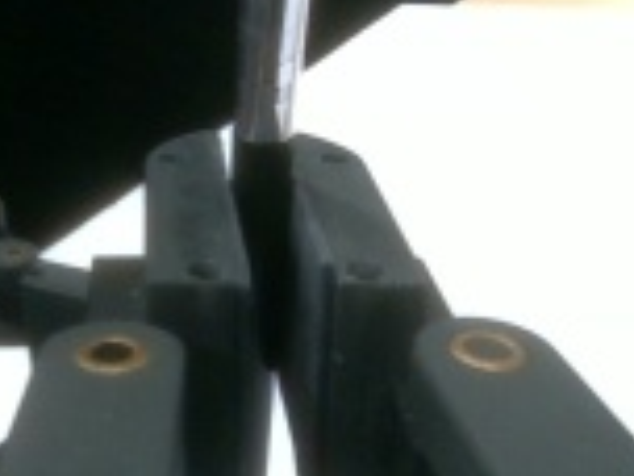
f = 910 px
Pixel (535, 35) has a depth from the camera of 50.8 centimeters.
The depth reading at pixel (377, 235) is 8.7 centimeters.
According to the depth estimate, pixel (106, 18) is 121.2 centimeters from the camera.
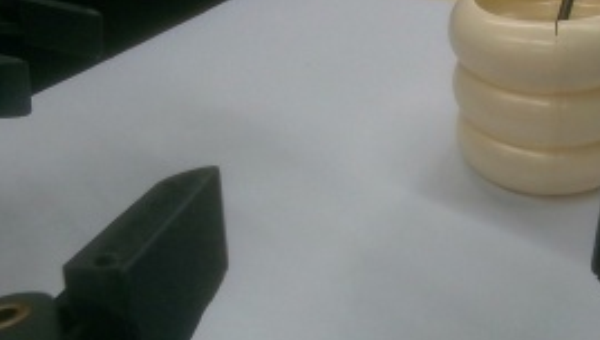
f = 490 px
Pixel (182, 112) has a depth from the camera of 42.8 centimeters.
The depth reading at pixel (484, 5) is 25.5 centimeters.
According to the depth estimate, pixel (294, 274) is 26.1 centimeters from the camera.
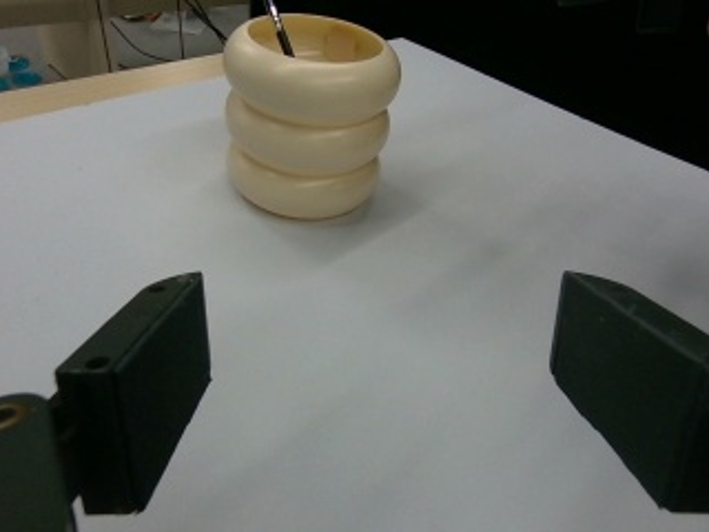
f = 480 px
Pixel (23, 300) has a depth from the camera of 23.0 centimeters.
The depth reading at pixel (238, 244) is 28.5 centimeters.
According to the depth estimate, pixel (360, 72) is 25.5 centimeters from the camera.
